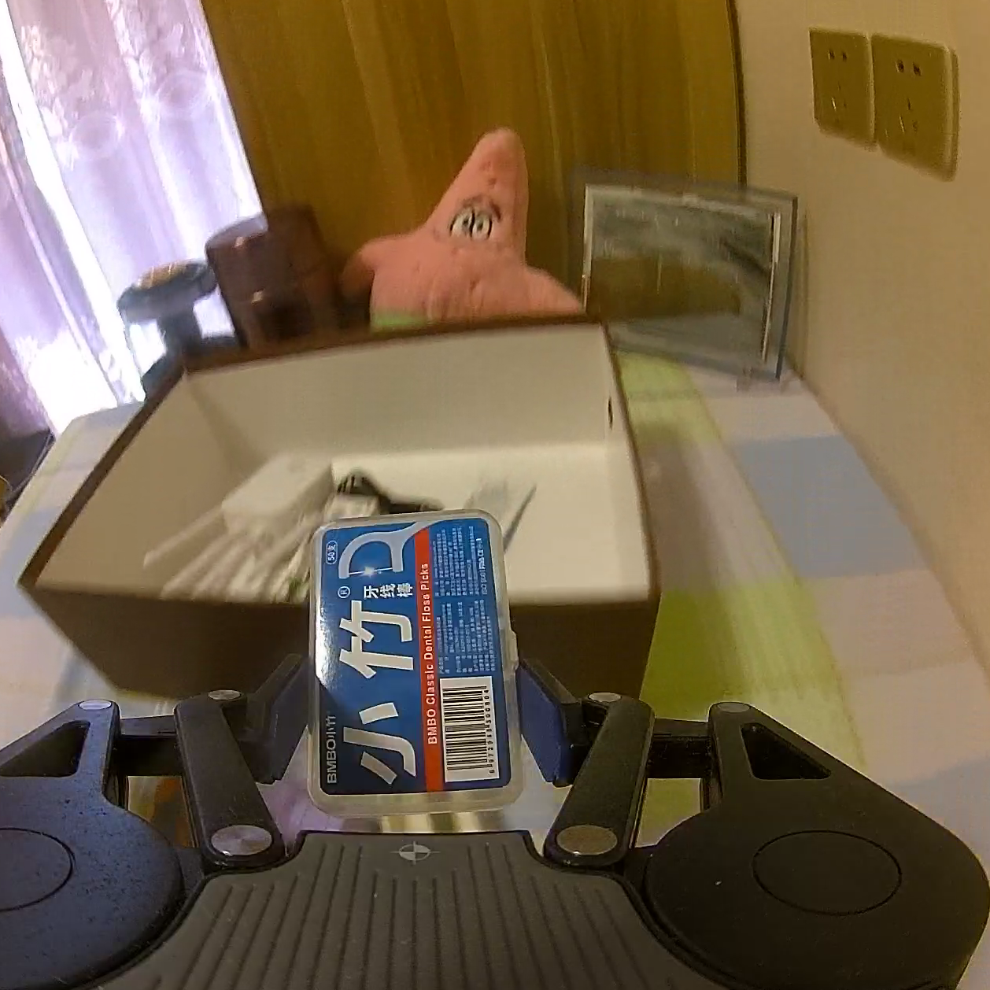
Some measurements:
**Question:** Before I do anything, I need to know how wide the blue label is.
**Answer:** 1.7 in.

**Question:** Which one is closer to the lens, the brown box near <434, 409> or the blue label, in this image?
**Answer:** The blue label.

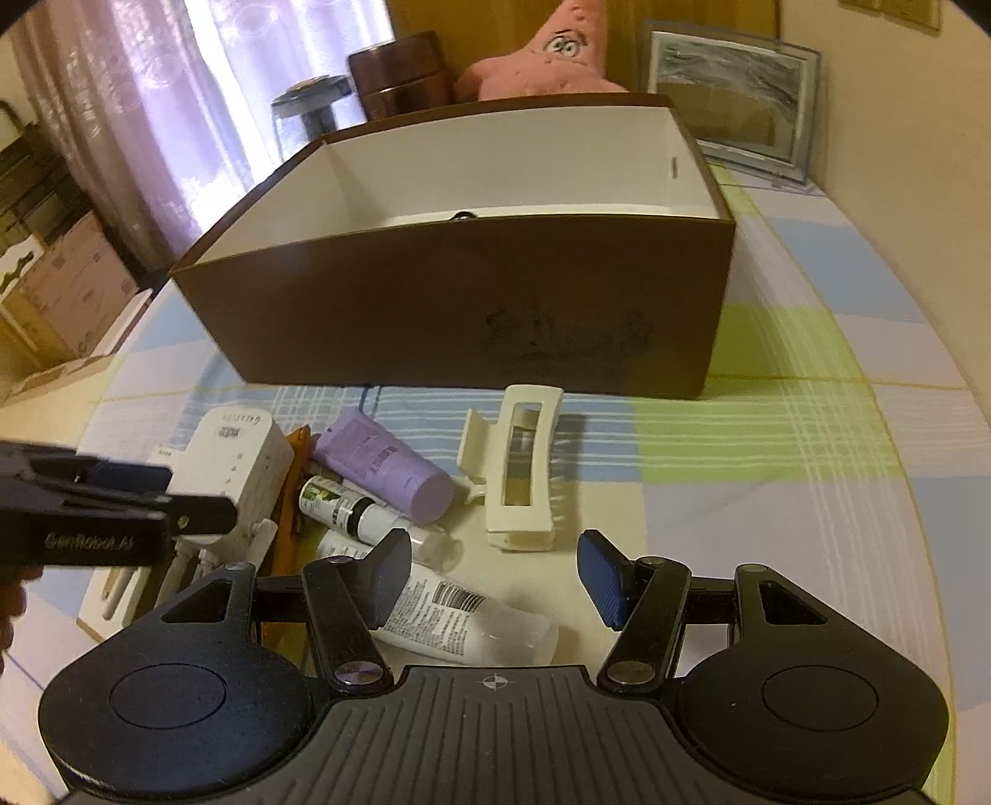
**Question:** Before I do anything, I need to know how wide the purple tube near <356, 448> is.
**Answer:** 1.2 in.

**Question:** Which one is closer to the lens, the purple tube near <356, 448> or the box near <586, 275>, in this image?
**Answer:** The box.

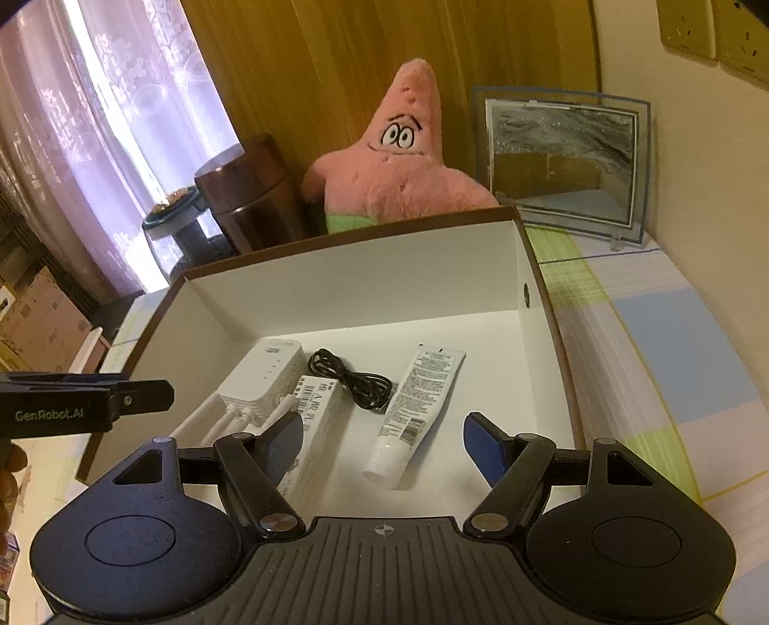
**Question:** Before I do anything, I need to know how wide the white tube near <415, 406> is.
**Answer:** 1.6 in.

